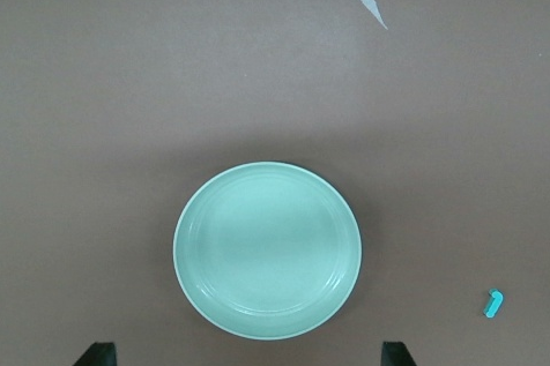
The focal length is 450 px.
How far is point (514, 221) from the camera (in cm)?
49.3
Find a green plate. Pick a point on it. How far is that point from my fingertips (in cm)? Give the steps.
Where the fingertips would meet: at (250, 352), depth ≈ 16.4 cm
Green plate: at (268, 247), depth ≈ 49.5 cm
Ahead = object depth - fingertip depth = 49.5 - 16.4 = 33.1 cm
Right of the fingertips ≈ -0.1 cm
Down from the fingertips ≈ 0.9 cm
Straight-line distance = √(ahead² + right² + down²) = √(33.1² + (-0.1)² + 0.9²) = 33.1 cm
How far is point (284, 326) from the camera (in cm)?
50.0
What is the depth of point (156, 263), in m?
0.503
